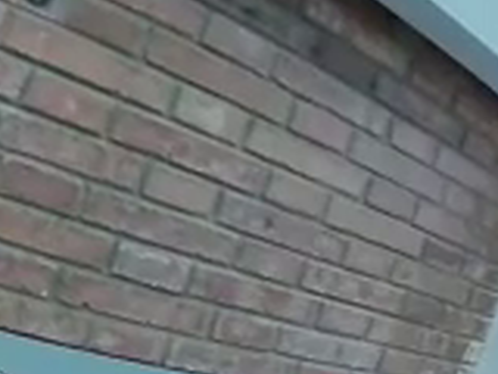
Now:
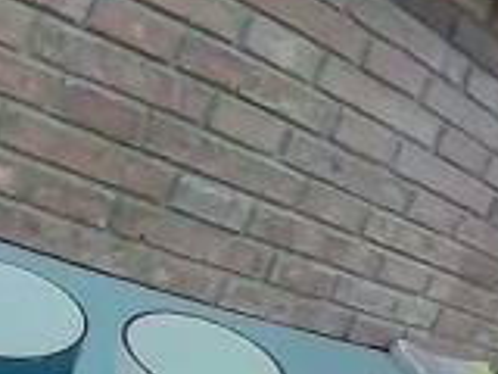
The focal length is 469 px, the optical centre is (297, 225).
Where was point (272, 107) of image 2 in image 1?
[204, 171]
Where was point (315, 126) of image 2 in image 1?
[247, 186]
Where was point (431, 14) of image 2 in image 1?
[351, 72]
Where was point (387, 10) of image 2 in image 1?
[309, 73]
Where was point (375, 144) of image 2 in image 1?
[305, 199]
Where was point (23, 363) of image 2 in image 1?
out of view
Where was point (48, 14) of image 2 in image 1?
out of view
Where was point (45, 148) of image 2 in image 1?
out of view
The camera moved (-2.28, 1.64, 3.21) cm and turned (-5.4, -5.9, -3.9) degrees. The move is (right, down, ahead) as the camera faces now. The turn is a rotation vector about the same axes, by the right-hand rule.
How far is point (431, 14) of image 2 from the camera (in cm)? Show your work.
Match in image 1: (351, 72)
Lens distortion: too large to triangulate
Depth ~ 66.8 cm
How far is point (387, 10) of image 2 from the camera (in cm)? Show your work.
Match in image 1: (309, 73)
Lens distortion: too large to triangulate
Depth ~ 64.2 cm
